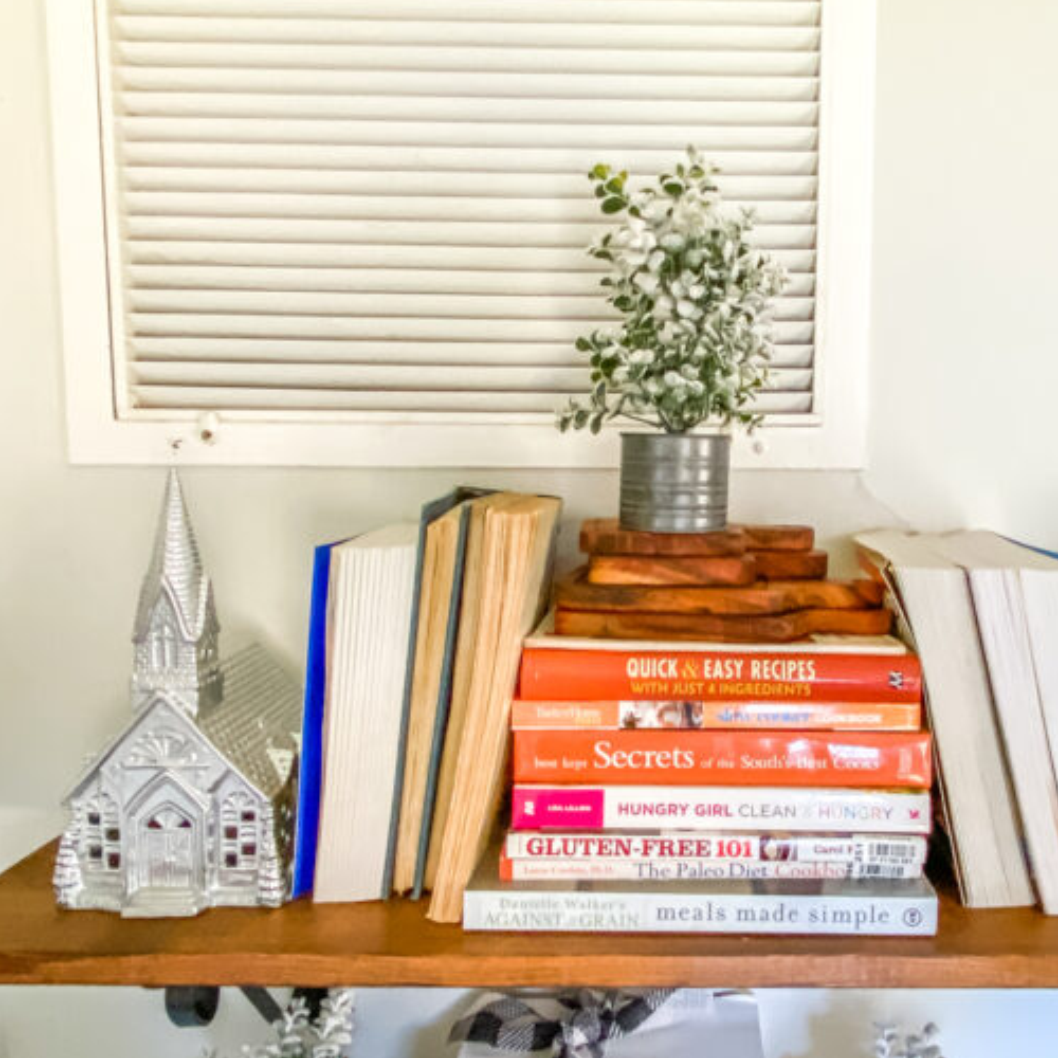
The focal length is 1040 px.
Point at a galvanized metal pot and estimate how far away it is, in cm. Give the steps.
Position in the image: (673, 481)
Edges: (618, 496), (728, 468)
Span in the image = sqrt((728 - 618)^2 + (496 - 468)^2) = 114 px
Physical span ≈ 6.7 cm
Depth = focal length * physical span / span in the image = 1040 * 6.7 / 114 = 61.1 cm
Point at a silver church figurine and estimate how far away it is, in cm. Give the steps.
Position in the image: (185, 760)
Edges: (172, 913), (176, 477)
Span in the image = sqrt((176 - 172)^2 + (913 - 477)^2) = 436 px
Physical span ≈ 23.9 cm
Depth = focal length * physical span / span in the image = 1040 * 23.9 / 436 = 57.0 cm
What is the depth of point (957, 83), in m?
0.726
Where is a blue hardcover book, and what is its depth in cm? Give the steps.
Position in the image: (312, 724)
Edges: (303, 894), (329, 542)
Span in the image = sqrt((329 - 303)^2 + (894 - 542)^2) = 353 px
Physical span ≈ 19.5 cm
Depth = focal length * physical span / span in the image = 1040 * 19.5 / 353 = 57.5 cm
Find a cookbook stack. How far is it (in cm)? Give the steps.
Position in the image: (714, 756)
Edges: (515, 781), (925, 731)
Span in the image = sqrt((925 - 515)^2 + (781 - 731)^2) = 413 px
Physical span ≈ 22.5 cm
Depth = focal length * physical span / span in the image = 1040 * 22.5 / 413 = 56.7 cm
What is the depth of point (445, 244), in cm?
72.9
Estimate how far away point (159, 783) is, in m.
0.563
